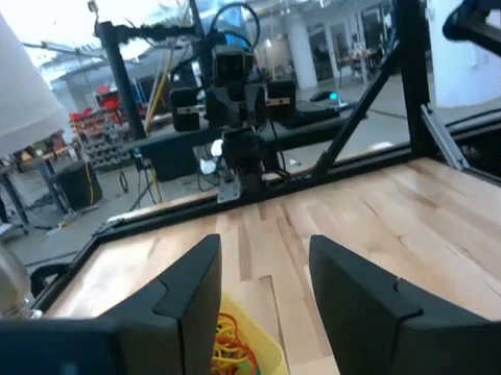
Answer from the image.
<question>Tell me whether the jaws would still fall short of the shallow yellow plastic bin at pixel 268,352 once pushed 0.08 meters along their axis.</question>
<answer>yes</answer>
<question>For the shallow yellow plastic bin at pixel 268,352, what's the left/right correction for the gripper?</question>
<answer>right 15 millimeters</answer>
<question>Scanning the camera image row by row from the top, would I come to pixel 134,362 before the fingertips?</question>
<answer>no</answer>
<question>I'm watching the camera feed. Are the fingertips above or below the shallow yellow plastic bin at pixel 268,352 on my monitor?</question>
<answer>above</answer>
